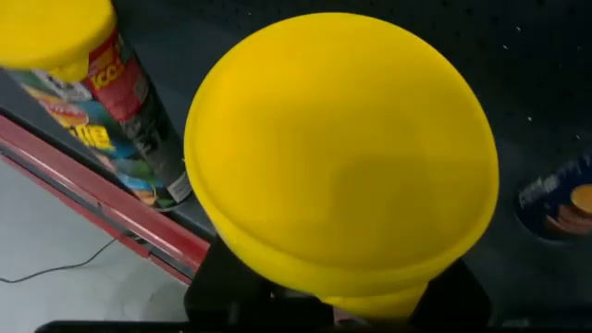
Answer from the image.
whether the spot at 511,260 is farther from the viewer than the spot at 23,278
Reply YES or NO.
NO
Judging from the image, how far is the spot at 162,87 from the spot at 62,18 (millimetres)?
278
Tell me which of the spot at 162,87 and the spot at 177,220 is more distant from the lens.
spot at 162,87
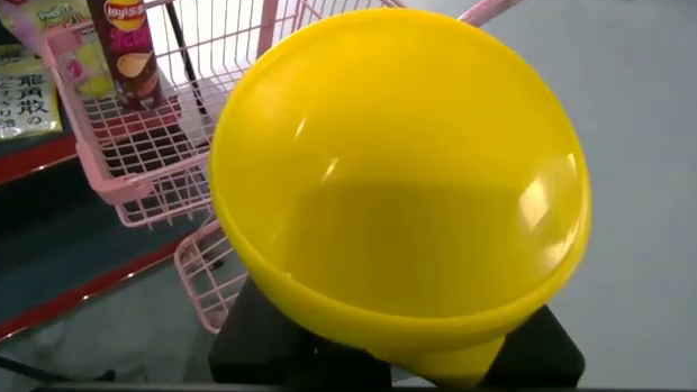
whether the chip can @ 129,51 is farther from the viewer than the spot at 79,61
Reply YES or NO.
NO
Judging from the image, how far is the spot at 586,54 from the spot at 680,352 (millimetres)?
1522
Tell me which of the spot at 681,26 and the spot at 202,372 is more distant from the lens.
spot at 681,26
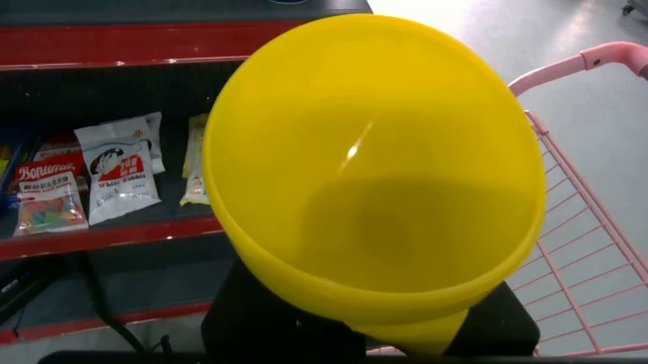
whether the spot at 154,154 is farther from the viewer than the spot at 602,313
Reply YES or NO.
NO
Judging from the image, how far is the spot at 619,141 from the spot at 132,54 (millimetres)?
2086
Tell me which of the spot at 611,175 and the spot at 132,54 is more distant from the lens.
spot at 611,175
